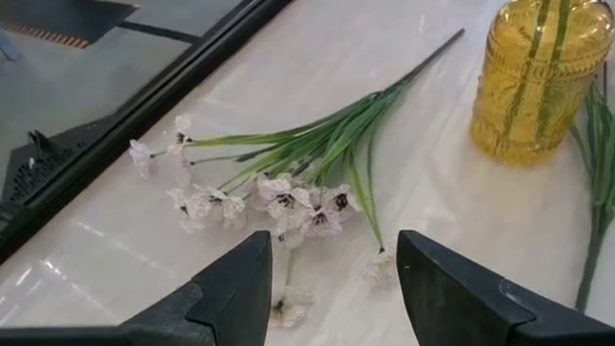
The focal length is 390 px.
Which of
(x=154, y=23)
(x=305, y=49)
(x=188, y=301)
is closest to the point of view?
(x=188, y=301)

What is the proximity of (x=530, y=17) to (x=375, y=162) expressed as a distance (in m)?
0.141

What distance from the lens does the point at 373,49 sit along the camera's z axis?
1.352 ft

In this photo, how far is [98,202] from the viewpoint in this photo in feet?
1.099

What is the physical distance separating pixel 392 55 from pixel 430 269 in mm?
352

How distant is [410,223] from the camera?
0.273 meters

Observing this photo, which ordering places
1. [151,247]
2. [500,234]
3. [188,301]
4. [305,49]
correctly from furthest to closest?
[305,49], [151,247], [500,234], [188,301]

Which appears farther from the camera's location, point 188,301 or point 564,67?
point 564,67

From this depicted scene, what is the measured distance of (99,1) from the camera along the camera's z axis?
2671 mm

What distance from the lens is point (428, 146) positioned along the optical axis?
0.315 metres

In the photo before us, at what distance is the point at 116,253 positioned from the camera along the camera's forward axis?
296 millimetres

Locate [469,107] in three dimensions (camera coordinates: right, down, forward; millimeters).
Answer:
(139, -56, 335)

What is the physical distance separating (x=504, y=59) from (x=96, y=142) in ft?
1.136

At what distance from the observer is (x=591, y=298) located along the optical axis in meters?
0.222

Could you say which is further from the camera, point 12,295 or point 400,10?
point 400,10

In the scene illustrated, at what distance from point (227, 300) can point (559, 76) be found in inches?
9.51

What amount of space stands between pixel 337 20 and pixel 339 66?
89mm

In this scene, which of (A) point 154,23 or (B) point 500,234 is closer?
(B) point 500,234

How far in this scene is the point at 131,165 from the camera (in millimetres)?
358

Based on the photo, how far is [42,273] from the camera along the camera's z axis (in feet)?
0.966

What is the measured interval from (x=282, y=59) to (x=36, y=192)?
272 mm

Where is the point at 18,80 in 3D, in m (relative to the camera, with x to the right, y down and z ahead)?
(-1.633, -0.523, 2.138)

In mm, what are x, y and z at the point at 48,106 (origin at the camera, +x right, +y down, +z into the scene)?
(-1310, -335, 1917)
